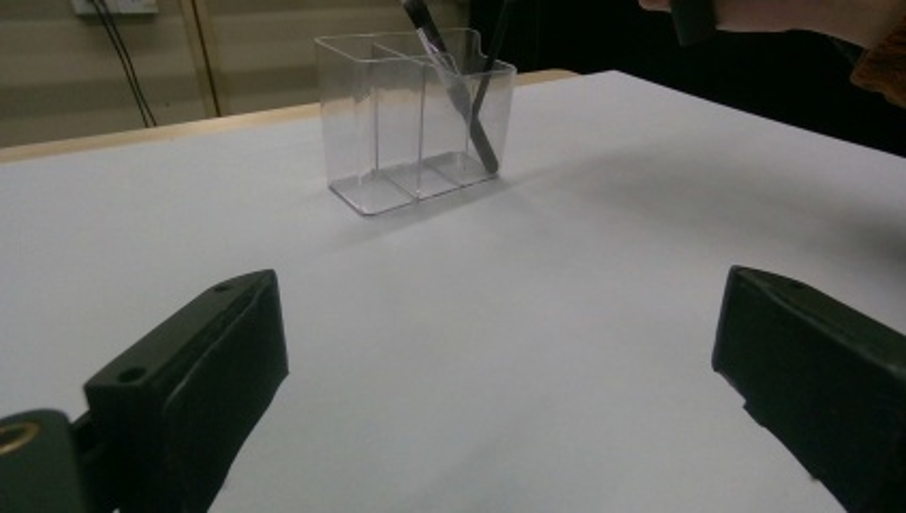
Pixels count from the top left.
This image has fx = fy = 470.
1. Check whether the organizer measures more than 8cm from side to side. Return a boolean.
true
